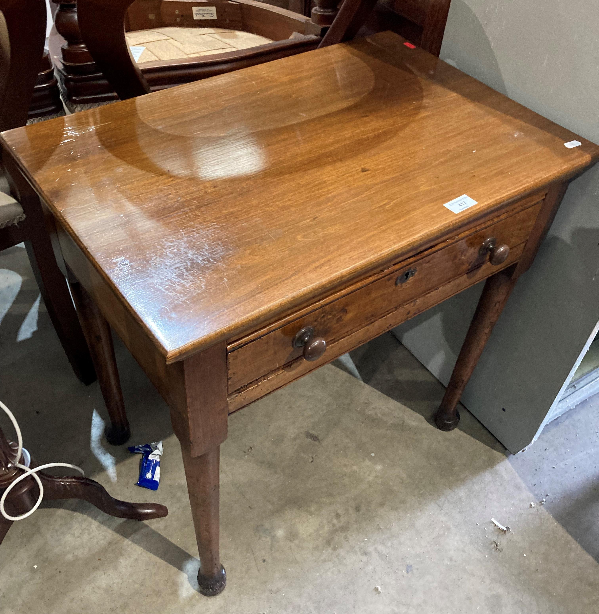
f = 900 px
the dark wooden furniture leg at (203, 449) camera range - 142cm
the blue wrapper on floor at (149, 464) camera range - 190cm
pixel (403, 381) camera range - 214cm
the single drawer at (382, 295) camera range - 145cm
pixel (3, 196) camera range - 173cm
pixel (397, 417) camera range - 206cm
